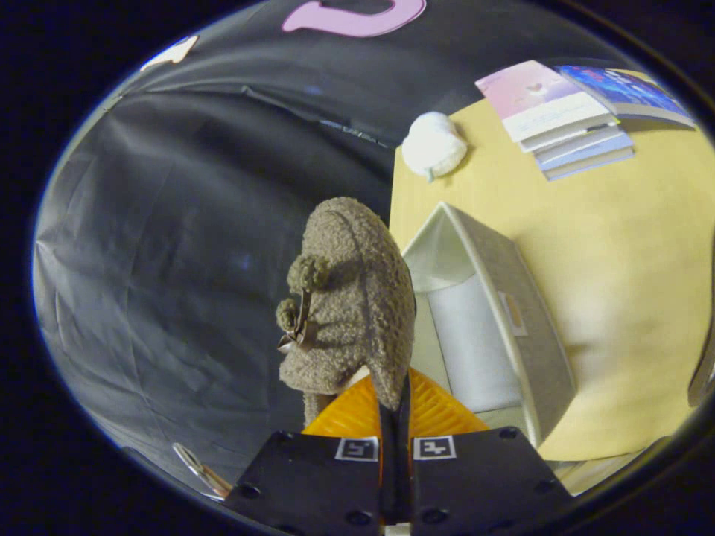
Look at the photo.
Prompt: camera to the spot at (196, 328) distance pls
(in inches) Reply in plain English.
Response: Measured from the camera, the spot at (196, 328) is 17in away.

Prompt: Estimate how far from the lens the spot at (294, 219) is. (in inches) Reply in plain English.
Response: The z-distance from the camera to the spot at (294, 219) is 24in.

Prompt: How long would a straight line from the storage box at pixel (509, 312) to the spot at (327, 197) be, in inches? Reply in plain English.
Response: The distance separating the storage box at pixel (509, 312) and the spot at (327, 197) is roughly 24in.

